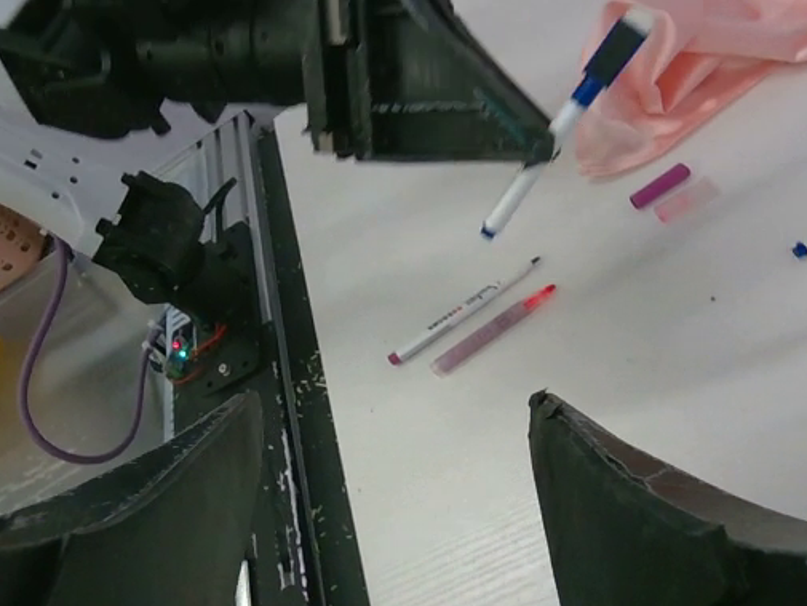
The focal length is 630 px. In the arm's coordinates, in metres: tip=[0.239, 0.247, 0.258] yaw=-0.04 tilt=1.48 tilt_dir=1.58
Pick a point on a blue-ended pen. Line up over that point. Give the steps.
Blue-ended pen: at (632, 29)
Going straight down, the gripper lands at: (606, 585)
Offset right in the picture ~ 0.078 m
Offset up in the picture ~ 0.151 m
Picture right, in the arm's axes = (cos(yaw), sin(yaw)) = (cos(-0.04), sin(-0.04)) = (0.999, -0.040)
Picture up, in the arm's axes = (-sin(yaw), cos(yaw)) = (0.040, 0.999)
Move = offset right * picture right + offset up * picture up = 0.078 * (0.999, -0.040) + 0.151 * (0.040, 0.999) = (0.084, 0.148) m
New position = tip + move = (0.239, 0.247) + (0.084, 0.148) = (0.323, 0.395) m
Distance to move = sqrt(0.084**2 + 0.148**2) = 0.170 m
Lined up before moving (within 0.02 m)? 0.170 >= 0.02, so no
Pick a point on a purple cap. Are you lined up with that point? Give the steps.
Purple cap: at (667, 181)
Going straight down, the gripper lands at: (606, 585)
Offset right in the picture ~ 0.088 m
Offset up in the picture ~ 0.255 m
Picture right, in the arm's axes = (cos(yaw), sin(yaw)) = (cos(-0.04), sin(-0.04)) = (0.999, -0.040)
Picture up, in the arm's axes = (-sin(yaw), cos(yaw)) = (0.040, 0.999)
Move = offset right * picture right + offset up * picture up = 0.088 * (0.999, -0.040) + 0.255 * (0.040, 0.999) = (0.098, 0.251) m
New position = tip + move = (0.239, 0.247) + (0.098, 0.251) = (0.337, 0.498) m
Distance to move = sqrt(0.098**2 + 0.251**2) = 0.269 m
Lined up (within 0.02 m)? 0.269 >= 0.02, so no
